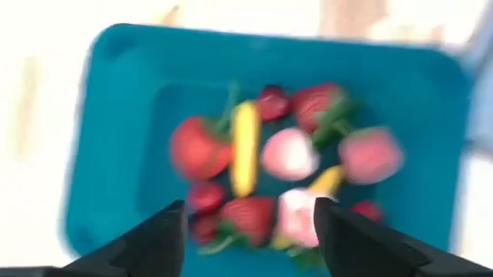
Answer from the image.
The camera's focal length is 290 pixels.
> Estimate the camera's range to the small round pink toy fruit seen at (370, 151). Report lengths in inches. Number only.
6.3
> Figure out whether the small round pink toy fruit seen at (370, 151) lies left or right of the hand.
right
